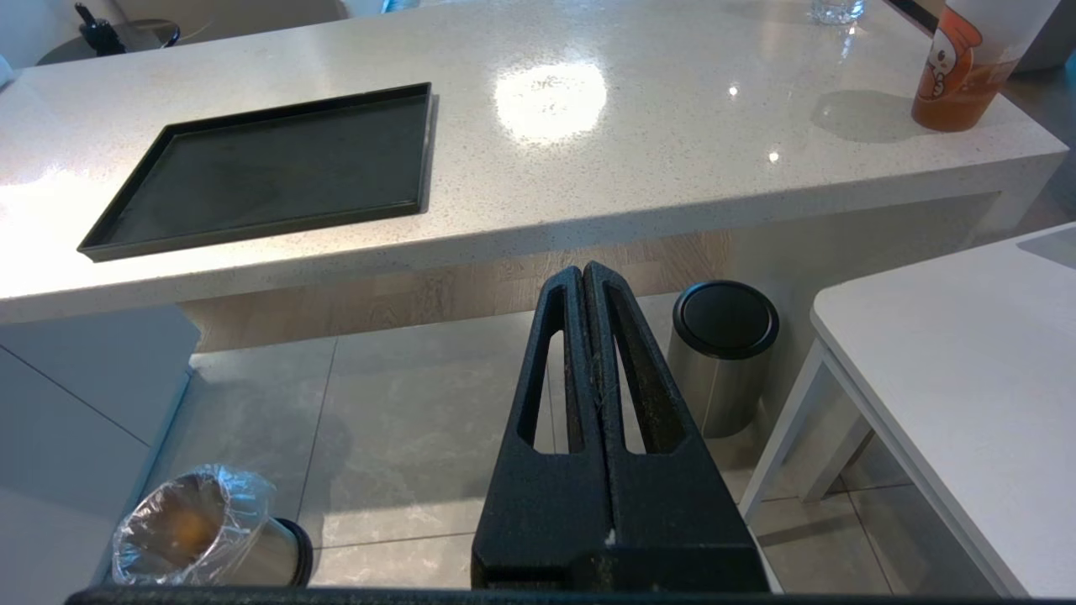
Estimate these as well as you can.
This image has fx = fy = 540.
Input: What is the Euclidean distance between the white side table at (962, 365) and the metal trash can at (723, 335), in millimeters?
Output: ~567 mm
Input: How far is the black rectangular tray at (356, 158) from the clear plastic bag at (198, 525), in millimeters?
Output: Best guess: 843 mm.
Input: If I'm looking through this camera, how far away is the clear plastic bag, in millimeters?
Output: It's roughly 1023 mm from the lens.
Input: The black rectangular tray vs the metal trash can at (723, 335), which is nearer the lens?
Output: It's the black rectangular tray.
